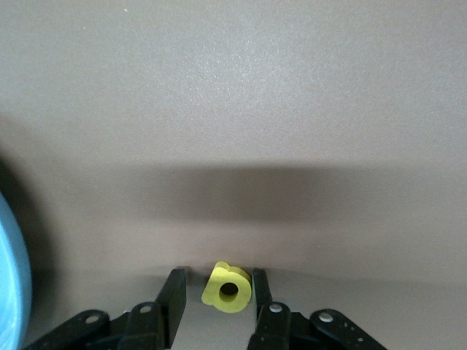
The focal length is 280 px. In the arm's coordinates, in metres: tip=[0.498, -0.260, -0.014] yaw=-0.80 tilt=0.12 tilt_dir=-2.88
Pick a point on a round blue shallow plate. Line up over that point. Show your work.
Round blue shallow plate: pixel (15, 269)
Where the gripper would land: (218, 285)
Offset right in the image: about -0.091 m
Offset up in the image: about 0.027 m
Image right, in the arm's axes = (cos(yaw), sin(yaw)) = (cos(-0.80), sin(-0.80)) = (0.697, -0.717)
Image up, in the arm's axes = (-sin(yaw), cos(yaw)) = (0.717, 0.697)
Move = offset right * image right + offset up * image up = -0.091 * (0.697, -0.717) + 0.027 * (0.717, 0.697) = (-0.044, 0.084) m
Goal = tip + move = (0.498, -0.260) + (-0.044, 0.084) = (0.454, -0.176) m
Distance to move = sqrt((-0.044)^2 + 0.084^2) = 0.095 m
Lined up before the move (within 0.02 m)? 0.095 >= 0.02, so no
